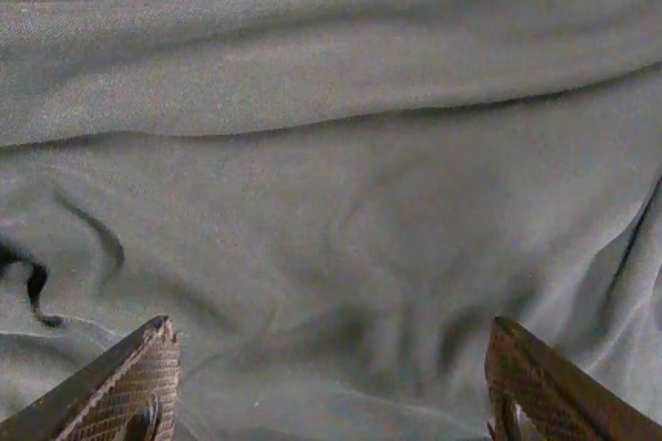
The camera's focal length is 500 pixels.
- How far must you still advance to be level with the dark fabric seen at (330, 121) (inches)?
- Something like 6.4 inches.
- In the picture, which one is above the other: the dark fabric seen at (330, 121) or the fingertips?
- In the picture, the dark fabric seen at (330, 121) is above the fingertips.
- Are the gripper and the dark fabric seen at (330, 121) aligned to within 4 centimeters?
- yep
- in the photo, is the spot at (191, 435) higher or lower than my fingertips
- The spot at (191, 435) is lower in the photo.
